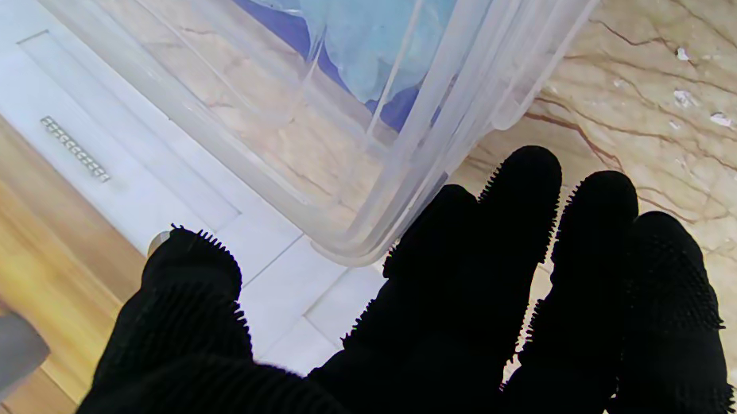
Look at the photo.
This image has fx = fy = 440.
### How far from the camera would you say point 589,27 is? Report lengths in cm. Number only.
14.9

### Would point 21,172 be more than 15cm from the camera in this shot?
yes

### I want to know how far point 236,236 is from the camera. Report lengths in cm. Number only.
37.8

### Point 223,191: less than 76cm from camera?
yes

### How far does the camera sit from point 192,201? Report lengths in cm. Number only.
38.2

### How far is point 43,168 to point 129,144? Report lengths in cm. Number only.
6.3

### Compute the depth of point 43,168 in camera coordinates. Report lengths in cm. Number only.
36.9

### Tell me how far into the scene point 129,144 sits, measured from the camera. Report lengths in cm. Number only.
39.2

